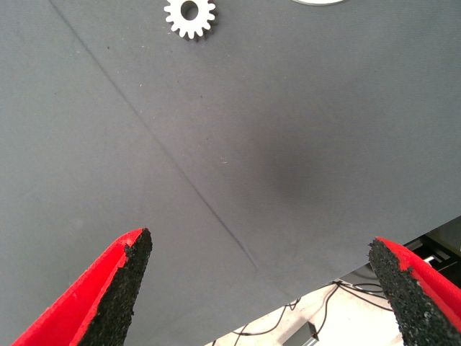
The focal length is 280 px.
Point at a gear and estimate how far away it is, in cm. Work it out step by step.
Position in the image: (194, 27)
Edges: (166, 19), (213, 19)
Span in the image = 213 - 166 = 47 px
Physical span ~ 3.9 cm
Distance from the camera = focal length * physical span / span in the image = 280 * 3.9 / 47 = 23.2 cm
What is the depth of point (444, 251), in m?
0.690
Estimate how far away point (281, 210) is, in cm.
30.0
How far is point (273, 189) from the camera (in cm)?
29.3
